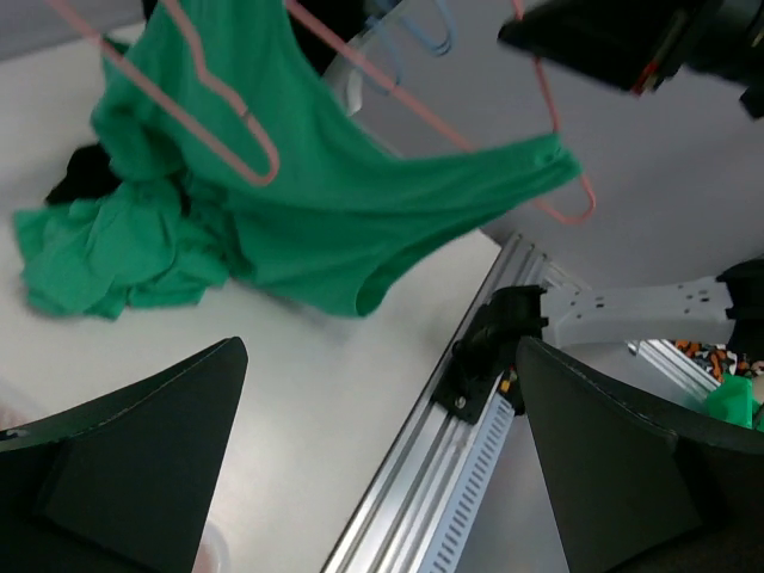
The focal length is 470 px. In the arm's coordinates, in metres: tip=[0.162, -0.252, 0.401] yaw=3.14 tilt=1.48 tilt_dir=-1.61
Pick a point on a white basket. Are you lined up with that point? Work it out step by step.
White basket: pixel (19, 411)
Where the gripper would land, going straight down: (228, 518)
Error right in the image ≈ -0.172 m
Error up in the image ≈ 0.049 m
Image right, in the arm's axes = (cos(yaw), sin(yaw)) = (cos(3.14), sin(3.14)) = (-1.000, 0.002)
Image up, in the arm's axes = (-sin(yaw), cos(yaw)) = (-0.002, -1.000)
Move = error right × image right + error up × image up = -0.172 × (-1.000, 0.002) + 0.049 × (-0.002, -1.000) = (0.172, -0.049) m
Target = tip + move = (0.162, -0.252) + (0.172, -0.049) = (0.334, -0.301) m
Length of the move = √(0.172² + (-0.049)²) = 0.179 m
Lined up (within 0.02 m)? 0.179 ≥ 0.02, so no
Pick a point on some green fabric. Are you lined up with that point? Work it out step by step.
Green fabric: pixel (351, 214)
Where the gripper would land, going straight down: (228, 518)
Error right in the image ≈ 0.044 m
Error up in the image ≈ 0.234 m
Image right, in the arm's axes = (cos(yaw), sin(yaw)) = (cos(3.14), sin(3.14)) = (-1.000, 0.002)
Image up, in the arm's axes = (-sin(yaw), cos(yaw)) = (-0.002, -1.000)
Move = error right × image right + error up × image up = 0.044 × (-1.000, 0.002) + 0.234 × (-0.002, -1.000) = (-0.044, -0.234) m
Target = tip + move = (0.162, -0.252) + (-0.044, -0.234) = (0.118, -0.486) m
Length of the move = √((-0.044)² + (-0.234)²) = 0.238 m
Lined up (within 0.02 m)? 0.238 ≥ 0.02, so no
